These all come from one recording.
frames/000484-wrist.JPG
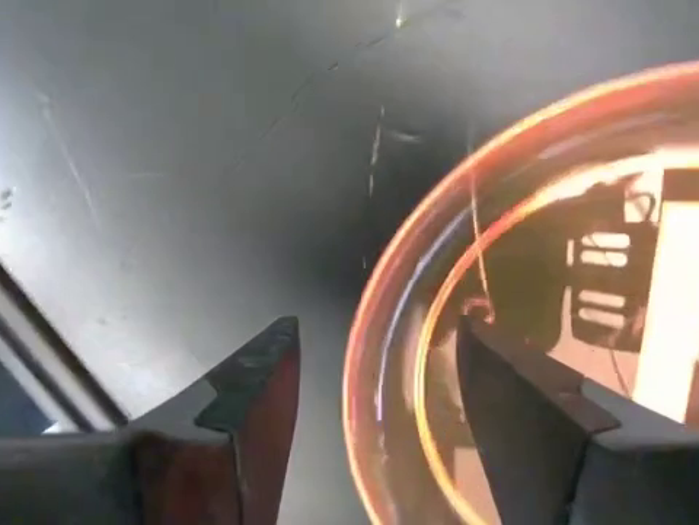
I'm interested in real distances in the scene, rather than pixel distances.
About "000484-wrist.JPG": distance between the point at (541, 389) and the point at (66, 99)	5.6 in
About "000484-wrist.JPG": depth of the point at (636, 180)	4.2 in
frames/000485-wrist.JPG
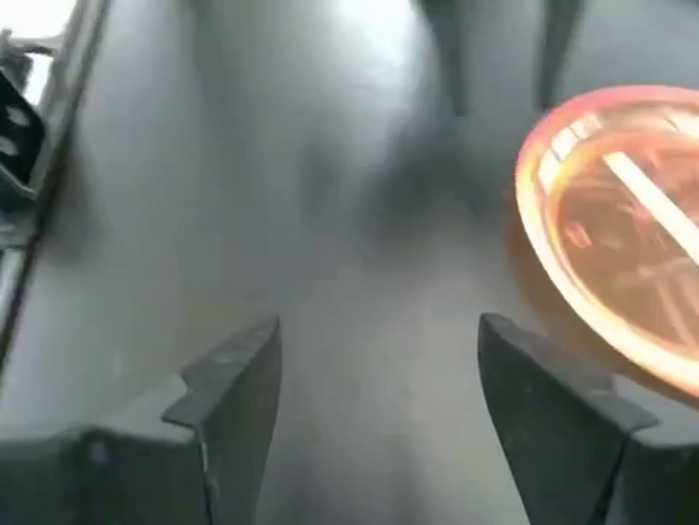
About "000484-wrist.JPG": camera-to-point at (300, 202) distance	5.0 in
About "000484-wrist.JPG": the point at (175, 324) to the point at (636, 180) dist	5.1 in
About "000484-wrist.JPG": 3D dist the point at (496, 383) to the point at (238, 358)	1.9 in
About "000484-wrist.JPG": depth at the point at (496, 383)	3.5 in
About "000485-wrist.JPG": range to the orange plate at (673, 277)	7.8 in
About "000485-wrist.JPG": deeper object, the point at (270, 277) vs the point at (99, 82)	The point at (99, 82)
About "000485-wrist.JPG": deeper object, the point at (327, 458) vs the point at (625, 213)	The point at (625, 213)
